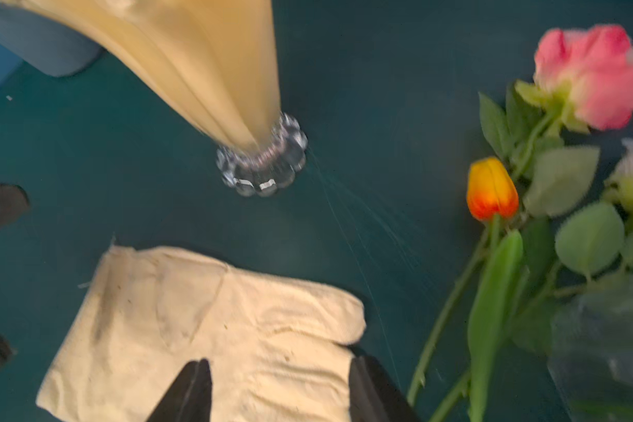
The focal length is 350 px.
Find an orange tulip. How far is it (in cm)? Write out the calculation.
Position in the image: (491, 193)
Edge pixels: (486, 158), (494, 213)
Apparent size = sqrt((494 - 486)**2 + (213 - 158)**2) = 56 px
True size ~ 4.1 cm
Distance = focal length * true size / apparent size = 350 * 4.1 / 56 = 25.6 cm
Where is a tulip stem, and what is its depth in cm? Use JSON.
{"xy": [477, 257], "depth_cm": 27.4}
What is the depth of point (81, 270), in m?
0.35
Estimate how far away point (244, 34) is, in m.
0.18
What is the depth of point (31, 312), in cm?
34.4
